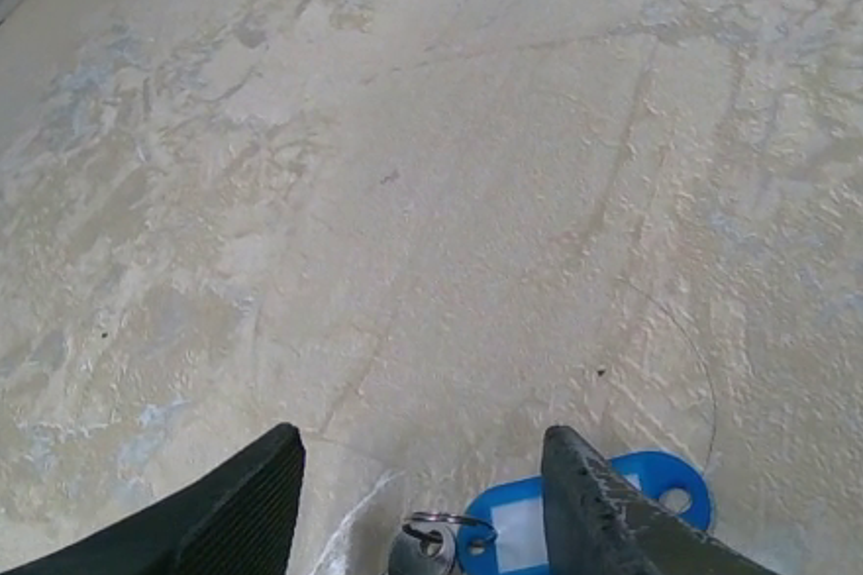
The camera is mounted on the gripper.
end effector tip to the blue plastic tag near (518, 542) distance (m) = 0.026
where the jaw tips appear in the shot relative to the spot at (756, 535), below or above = above
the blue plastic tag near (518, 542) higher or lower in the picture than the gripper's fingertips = lower
